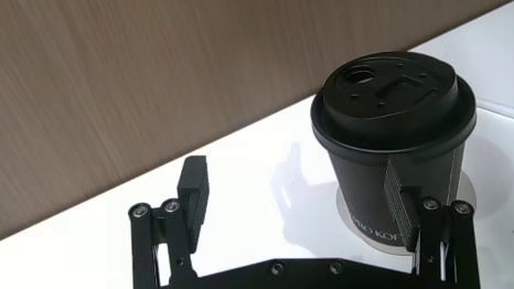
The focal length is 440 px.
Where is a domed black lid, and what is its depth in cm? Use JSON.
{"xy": [386, 100], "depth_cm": 21.2}
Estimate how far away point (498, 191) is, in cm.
27.9
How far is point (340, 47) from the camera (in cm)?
43.8
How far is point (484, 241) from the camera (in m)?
0.250
